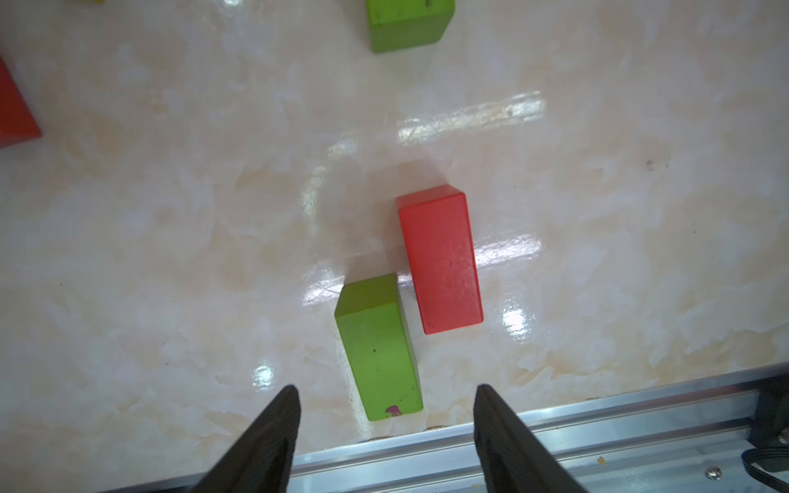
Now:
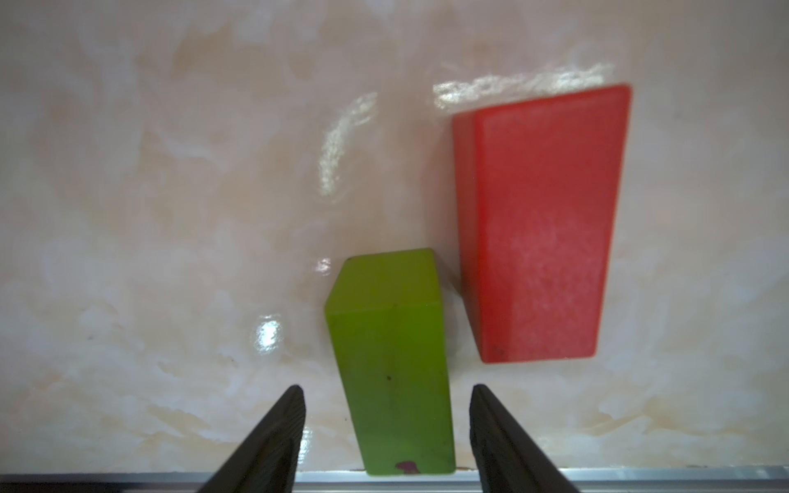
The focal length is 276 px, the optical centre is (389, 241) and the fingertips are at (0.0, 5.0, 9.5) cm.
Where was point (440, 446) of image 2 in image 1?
[410, 391]
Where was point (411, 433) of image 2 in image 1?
[392, 385]
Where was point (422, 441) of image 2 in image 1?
[399, 389]
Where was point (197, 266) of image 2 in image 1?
[246, 303]
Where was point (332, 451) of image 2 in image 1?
[344, 427]
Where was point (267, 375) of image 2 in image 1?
[294, 374]
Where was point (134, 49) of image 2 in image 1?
[212, 180]
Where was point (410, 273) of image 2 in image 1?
[381, 289]
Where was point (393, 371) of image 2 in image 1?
[376, 345]
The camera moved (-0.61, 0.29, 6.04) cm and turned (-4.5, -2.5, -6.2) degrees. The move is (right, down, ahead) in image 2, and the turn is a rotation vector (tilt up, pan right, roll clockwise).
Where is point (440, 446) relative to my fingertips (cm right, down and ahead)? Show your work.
In image 1: (410, 391)
Lens distortion: small
Corrected for the turn = (410, 391) rotated by (4.5, 2.5, 6.2) degrees = (406, 366)
Shift in y = 366 − 446 = -80 px
Pixels from centre = 366 − 241 = 125 px
Depth = (focal length × move down − pixels from centre × move ahead) / shift = (276 × 0.29 − 125 × 6.04) / (-80) = (80.04 − 755) / (-80) = -674.96 / (-80) = 8.4 cm
Right of the camera ≈ 1.6 cm
Down from the camera ≈ 5.9 cm
Offset = (right, down, depth) − fingertips = (1.6, 5.9, 8.4) − (0.0, 5.0, 9.5) = (1.6, 0.9, -1.1) cm
Between the fingers? yes
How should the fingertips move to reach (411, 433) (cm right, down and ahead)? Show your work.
In image 1: (392, 385)
Lens distortion: small
Corrected for the turn = (392, 385) rotated by (4.5, 2.5, 6.2) degrees = (390, 359)
Shift in y = 359 − 433 = -74 px
Pixels from centre = 359 − 241 = 118 px
Depth = (focal length × move down − pixels from centre × move ahead) / shift = (276 × 0.29 − 118 × 6.04) / (-74) = (80.04 − 712.72) / (-74) = -632.68 / (-74) = 8.5 cm
Right of the camera ≈ 0.7 cm
Down from the camera ≈ 5.6 cm
Offset = (right, down, depth) − fingertips = (0.7, 5.6, 8.5) − (0.0, 5.0, 9.5) = (0.7, 0.6, -1.0) cm
Between the fingers? yes
